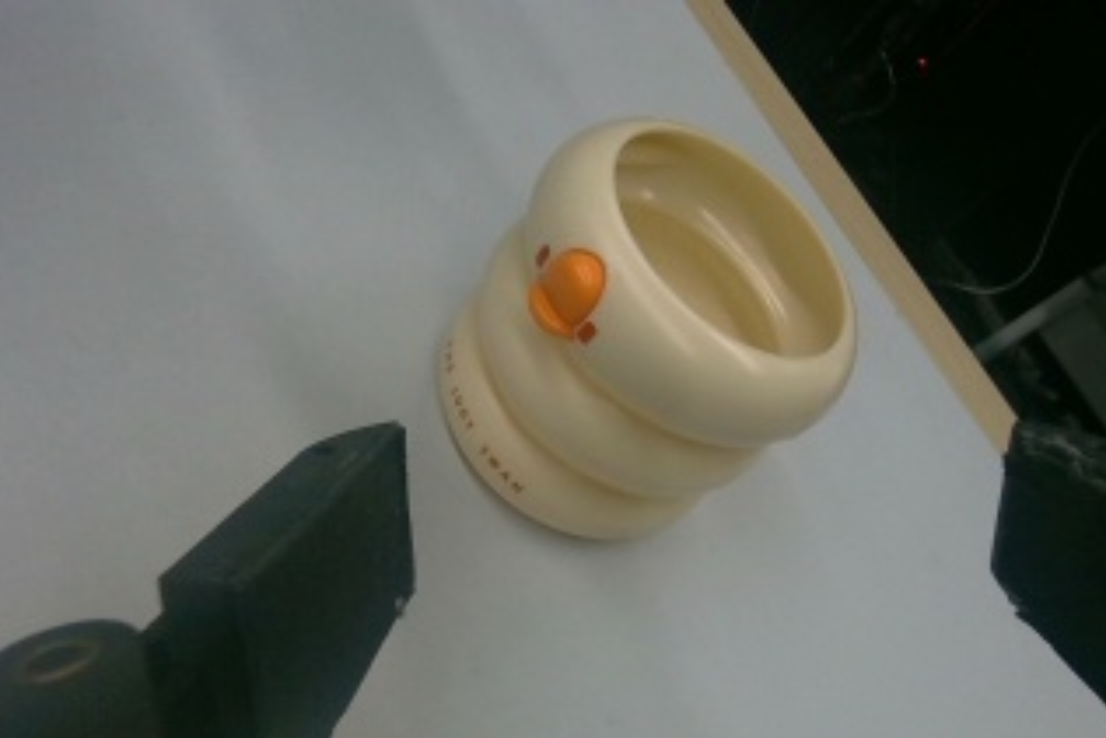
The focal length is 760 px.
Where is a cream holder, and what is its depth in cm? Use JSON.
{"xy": [652, 348], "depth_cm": 17.3}
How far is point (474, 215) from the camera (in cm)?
29.7
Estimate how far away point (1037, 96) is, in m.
1.477
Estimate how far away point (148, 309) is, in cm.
21.1
